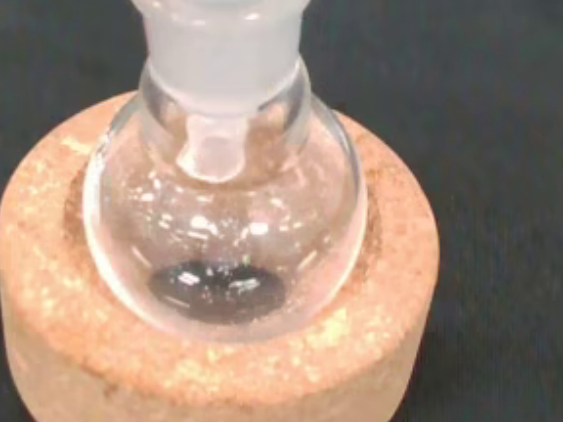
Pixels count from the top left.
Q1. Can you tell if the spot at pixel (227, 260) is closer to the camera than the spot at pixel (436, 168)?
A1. Yes

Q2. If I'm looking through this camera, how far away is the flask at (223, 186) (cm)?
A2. Roughly 19.0 cm

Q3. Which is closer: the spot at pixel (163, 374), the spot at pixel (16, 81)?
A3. The spot at pixel (163, 374)

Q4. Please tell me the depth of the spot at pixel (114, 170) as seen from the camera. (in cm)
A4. Roughly 20.0 cm

